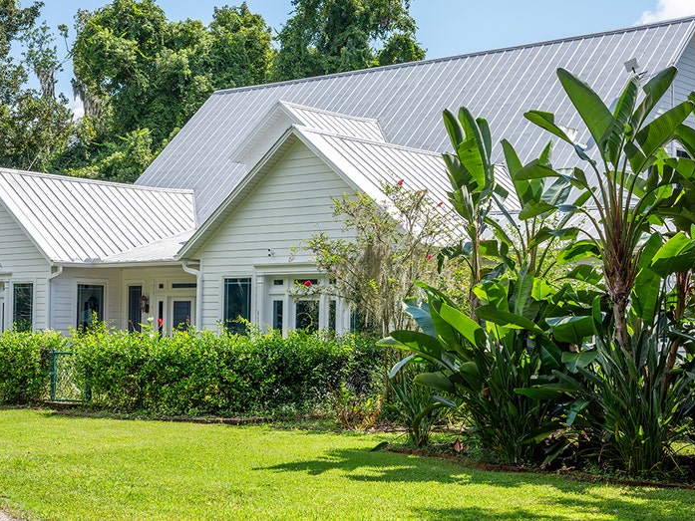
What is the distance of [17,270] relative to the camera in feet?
76.1

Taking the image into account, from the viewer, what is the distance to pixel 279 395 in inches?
604

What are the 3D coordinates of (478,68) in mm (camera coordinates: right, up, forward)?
(3541, 5217, 27087)

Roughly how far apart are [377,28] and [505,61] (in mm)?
20474

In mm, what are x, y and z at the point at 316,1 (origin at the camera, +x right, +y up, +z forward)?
(-1401, 11754, 45315)

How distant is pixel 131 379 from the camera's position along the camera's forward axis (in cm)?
1600

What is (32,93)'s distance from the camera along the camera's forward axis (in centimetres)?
3884

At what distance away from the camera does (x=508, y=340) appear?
10.3 metres

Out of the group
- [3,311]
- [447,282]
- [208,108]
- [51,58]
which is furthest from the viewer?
[51,58]

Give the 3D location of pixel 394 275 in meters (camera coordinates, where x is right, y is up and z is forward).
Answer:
(0.67, -0.21, 14.34)

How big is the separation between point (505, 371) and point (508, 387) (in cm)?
16

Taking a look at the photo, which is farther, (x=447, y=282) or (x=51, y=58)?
(x=51, y=58)

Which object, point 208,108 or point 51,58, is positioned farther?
point 51,58

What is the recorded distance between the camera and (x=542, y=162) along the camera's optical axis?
10918 mm

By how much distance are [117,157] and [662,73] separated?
34234mm

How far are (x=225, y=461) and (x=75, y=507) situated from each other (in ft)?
9.01

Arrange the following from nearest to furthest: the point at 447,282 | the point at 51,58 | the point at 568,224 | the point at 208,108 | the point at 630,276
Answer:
1. the point at 630,276
2. the point at 447,282
3. the point at 568,224
4. the point at 208,108
5. the point at 51,58

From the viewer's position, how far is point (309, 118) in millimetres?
24096

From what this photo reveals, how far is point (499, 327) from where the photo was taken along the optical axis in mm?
10294

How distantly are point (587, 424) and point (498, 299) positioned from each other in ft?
5.03

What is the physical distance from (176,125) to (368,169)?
87.9ft

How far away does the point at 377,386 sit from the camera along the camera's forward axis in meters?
14.8

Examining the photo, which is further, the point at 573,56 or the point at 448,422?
the point at 573,56
